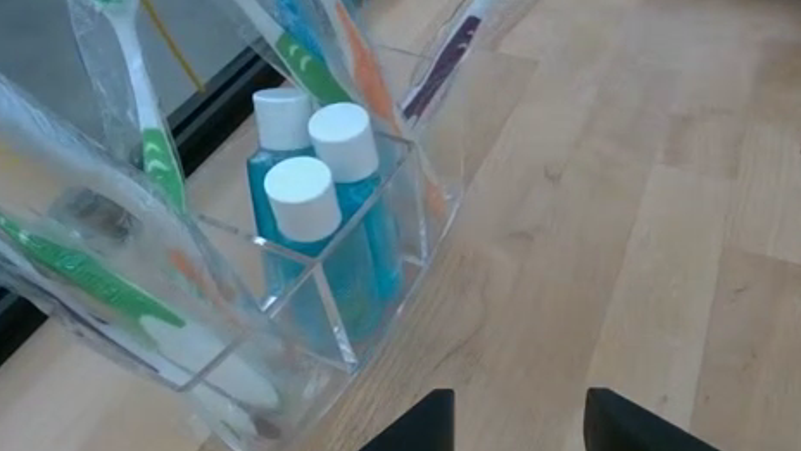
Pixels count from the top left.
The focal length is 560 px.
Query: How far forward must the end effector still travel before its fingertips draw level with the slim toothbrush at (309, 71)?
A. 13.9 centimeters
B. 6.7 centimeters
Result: A
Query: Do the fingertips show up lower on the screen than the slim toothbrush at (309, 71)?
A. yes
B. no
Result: A
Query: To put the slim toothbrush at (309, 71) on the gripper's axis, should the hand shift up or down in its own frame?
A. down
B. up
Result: B
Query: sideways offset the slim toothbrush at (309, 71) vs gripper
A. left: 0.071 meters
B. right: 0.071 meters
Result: A
